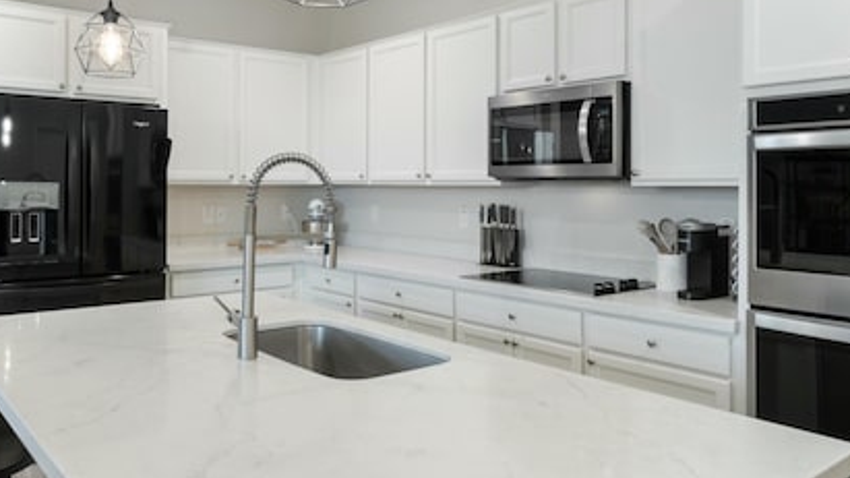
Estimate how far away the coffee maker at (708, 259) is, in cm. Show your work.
Edges: (704, 222), (704, 300)
True size ≈ 29.9 cm
Apparent size = 300 - 222 = 78 px
Focal length ≈ 770 px
Depth = focal length · true size / apparent size = 770 · 29.9 / 78 = 295.2 cm
